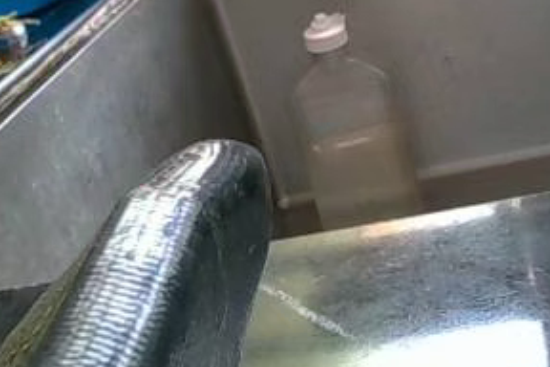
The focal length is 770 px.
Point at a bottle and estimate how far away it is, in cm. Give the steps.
Pixel: (350, 132)
Opposite edges: (302, 126), (397, 107)
Apparent span = sqrt((397 - 302)^2 + (126 - 107)^2) = 97 px
True span: about 6.6 cm
Depth = focal length * true span / apparent span = 770 * 6.6 / 97 = 52.4 cm
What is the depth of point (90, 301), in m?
0.06
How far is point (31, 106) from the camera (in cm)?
31.4
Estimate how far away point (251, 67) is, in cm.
57.2
